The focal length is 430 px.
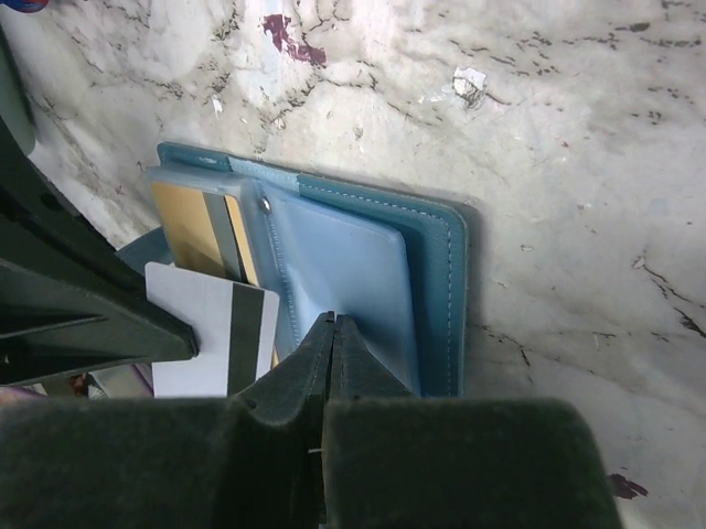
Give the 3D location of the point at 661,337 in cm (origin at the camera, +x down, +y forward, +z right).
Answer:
(1.4, 8.6, 6.1)

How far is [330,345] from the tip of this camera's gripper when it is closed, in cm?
3.6

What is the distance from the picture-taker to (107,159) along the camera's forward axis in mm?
262

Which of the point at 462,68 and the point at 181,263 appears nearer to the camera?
the point at 462,68

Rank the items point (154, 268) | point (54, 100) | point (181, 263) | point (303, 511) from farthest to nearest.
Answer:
point (54, 100) > point (181, 263) > point (154, 268) > point (303, 511)

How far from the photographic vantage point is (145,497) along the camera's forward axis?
2.9 centimetres

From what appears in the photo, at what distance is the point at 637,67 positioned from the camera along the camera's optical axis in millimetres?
70

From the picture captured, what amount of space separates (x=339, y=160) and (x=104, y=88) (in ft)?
0.546

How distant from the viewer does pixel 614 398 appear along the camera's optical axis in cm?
9.9

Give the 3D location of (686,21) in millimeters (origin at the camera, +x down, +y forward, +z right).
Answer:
(-37, 64, 49)

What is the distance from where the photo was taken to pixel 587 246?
8.8 cm

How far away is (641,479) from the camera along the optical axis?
104 mm

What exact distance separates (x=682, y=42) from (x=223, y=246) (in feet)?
0.479

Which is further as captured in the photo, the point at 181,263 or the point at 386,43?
the point at 181,263

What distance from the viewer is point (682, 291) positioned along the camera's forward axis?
0.262 ft

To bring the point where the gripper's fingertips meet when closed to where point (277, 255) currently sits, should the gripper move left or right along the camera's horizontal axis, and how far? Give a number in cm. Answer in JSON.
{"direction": "left", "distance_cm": 2.4}

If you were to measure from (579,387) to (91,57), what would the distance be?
0.254 meters

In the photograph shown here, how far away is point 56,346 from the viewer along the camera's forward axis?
0.584 ft

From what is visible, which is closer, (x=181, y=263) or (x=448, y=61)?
(x=448, y=61)

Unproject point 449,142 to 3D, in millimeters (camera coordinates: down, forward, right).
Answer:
(-29, 99, 21)

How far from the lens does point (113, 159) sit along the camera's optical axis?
0.255m

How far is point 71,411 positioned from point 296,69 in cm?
11.2

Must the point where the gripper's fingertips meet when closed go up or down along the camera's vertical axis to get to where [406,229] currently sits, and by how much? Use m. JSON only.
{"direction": "up", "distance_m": 0.029}

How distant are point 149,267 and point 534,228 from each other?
0.142 metres

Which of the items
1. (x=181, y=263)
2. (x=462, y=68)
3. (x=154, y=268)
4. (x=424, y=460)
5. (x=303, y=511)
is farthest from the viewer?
(x=181, y=263)

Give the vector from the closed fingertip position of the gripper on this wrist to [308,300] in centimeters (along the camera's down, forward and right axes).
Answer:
(-0.7, 1.2, -1.2)

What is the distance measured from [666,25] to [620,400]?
7.6 centimetres
